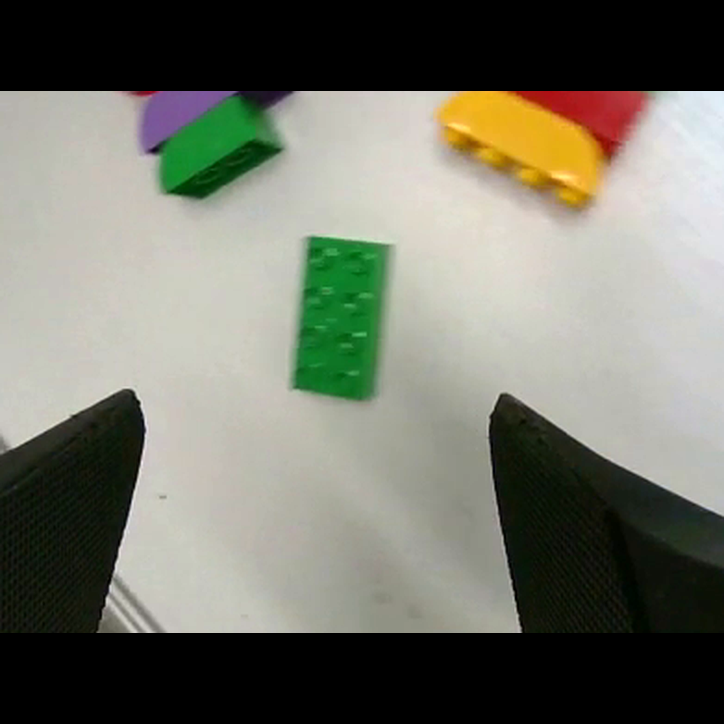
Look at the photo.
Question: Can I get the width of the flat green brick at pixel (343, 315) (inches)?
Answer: 1.3

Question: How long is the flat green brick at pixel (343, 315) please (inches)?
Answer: 2.5

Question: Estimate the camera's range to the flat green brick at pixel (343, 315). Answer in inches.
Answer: 11.5

